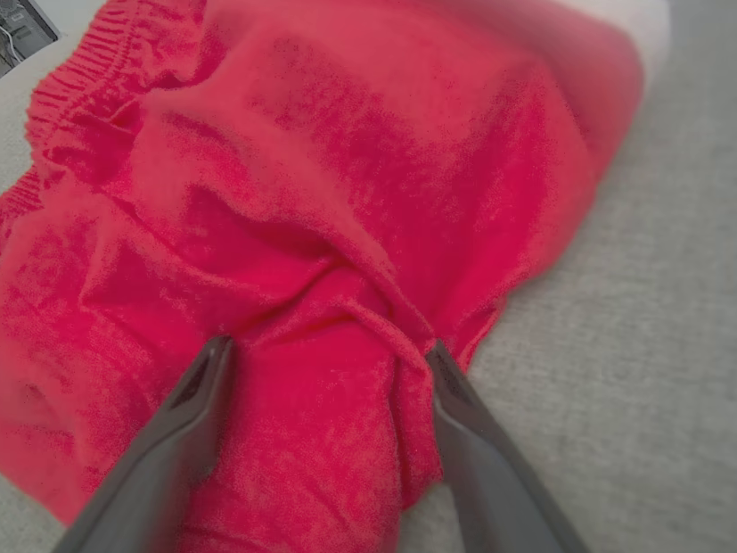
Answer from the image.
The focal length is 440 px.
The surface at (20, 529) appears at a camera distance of 100 millimetres.
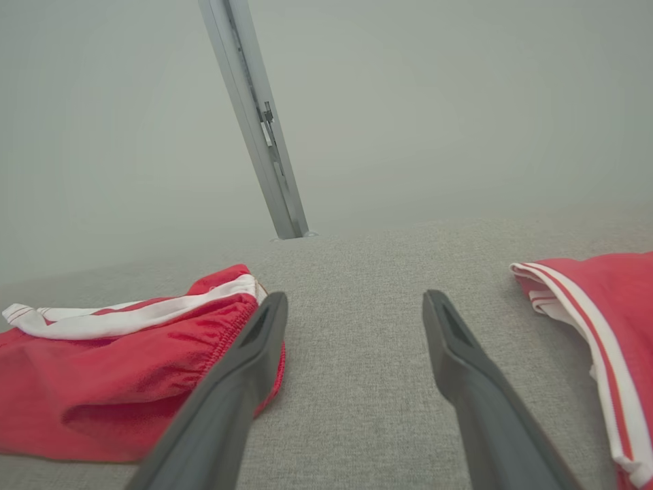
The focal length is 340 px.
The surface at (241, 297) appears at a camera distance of 205 millimetres.
